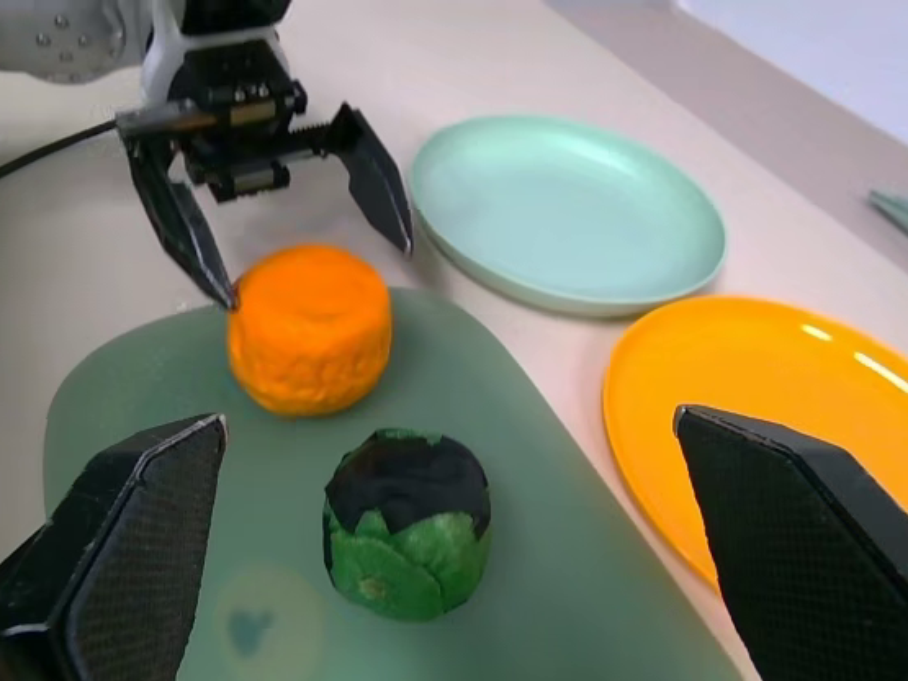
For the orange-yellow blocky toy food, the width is 65 millimetres.
